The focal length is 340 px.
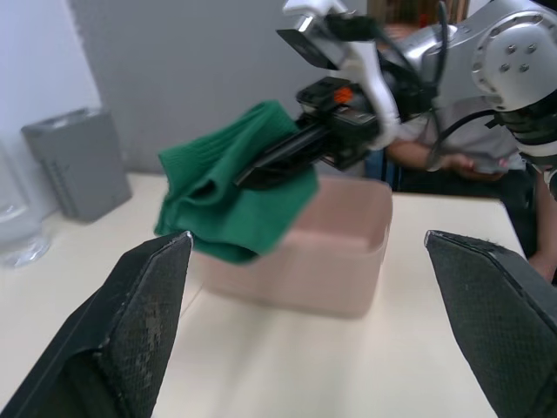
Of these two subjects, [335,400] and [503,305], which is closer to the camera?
[503,305]

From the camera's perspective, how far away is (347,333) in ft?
1.215

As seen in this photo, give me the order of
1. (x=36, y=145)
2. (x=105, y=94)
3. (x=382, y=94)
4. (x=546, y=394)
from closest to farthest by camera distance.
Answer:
1. (x=546, y=394)
2. (x=382, y=94)
3. (x=36, y=145)
4. (x=105, y=94)

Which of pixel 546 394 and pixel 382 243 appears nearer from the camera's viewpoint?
pixel 546 394

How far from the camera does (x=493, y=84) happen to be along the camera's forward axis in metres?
0.250

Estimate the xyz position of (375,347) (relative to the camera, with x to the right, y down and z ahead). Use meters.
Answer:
(0.101, 0.144, 0.351)

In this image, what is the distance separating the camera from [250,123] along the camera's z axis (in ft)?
0.744

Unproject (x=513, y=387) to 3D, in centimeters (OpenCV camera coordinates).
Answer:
(4.6, 3.5, 6.6)

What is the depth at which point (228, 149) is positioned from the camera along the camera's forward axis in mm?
226

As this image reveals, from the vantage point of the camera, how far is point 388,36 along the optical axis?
0.212m

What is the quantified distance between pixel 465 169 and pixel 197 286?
0.786 metres

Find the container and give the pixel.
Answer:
(324, 266)

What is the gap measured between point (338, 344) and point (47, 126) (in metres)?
0.571

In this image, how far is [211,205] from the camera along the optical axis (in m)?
0.229

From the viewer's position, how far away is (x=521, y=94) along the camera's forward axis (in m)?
0.248

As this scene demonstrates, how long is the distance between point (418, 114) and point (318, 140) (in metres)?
0.079

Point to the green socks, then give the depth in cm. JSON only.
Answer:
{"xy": [233, 196], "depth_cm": 23.6}

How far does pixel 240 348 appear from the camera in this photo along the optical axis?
36.8 centimetres

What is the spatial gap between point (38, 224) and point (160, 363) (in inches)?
24.60
